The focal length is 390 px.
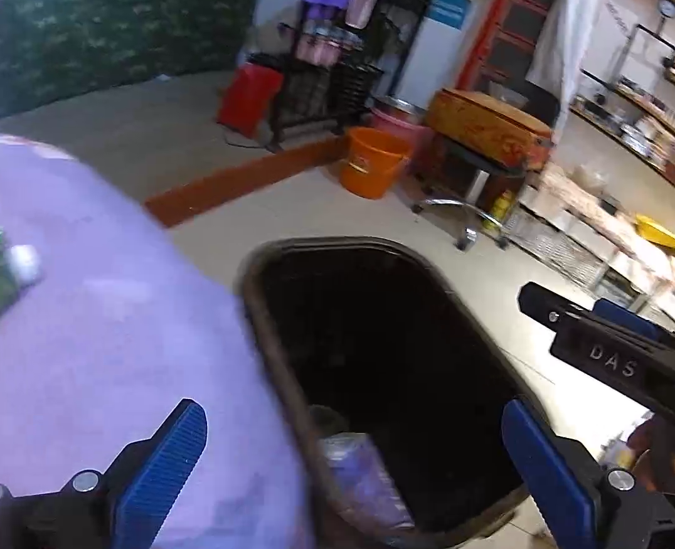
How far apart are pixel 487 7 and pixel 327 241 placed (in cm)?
217.1

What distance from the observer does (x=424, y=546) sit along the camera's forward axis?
176mm

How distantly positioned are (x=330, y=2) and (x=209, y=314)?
59.94 inches

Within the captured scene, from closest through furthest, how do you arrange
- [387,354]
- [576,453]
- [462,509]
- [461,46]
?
1. [576,453]
2. [462,509]
3. [387,354]
4. [461,46]

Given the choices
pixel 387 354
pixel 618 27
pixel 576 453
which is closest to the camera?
pixel 576 453

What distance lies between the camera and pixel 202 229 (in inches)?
53.40

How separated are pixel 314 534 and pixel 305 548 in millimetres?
14

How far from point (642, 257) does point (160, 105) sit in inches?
103.19

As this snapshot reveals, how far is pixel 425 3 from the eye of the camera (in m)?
1.847

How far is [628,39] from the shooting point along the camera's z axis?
1311 mm

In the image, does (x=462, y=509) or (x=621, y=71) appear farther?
(x=621, y=71)

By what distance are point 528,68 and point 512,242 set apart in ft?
3.120

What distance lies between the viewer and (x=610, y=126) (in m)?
1.546

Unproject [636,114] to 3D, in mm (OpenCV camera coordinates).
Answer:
(1547, -875, 1443)

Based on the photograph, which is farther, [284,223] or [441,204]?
[441,204]

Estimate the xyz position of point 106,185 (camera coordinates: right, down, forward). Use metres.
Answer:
(-0.222, -0.087, 0.315)

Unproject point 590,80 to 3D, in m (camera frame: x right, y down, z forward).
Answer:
(1.337, -1.073, 1.553)

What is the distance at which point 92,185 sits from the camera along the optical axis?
30.0 cm

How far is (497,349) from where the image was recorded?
1.084 feet

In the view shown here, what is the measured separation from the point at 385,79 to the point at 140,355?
245.7 centimetres

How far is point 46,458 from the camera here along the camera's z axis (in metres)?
0.132

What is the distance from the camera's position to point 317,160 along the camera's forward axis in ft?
6.300
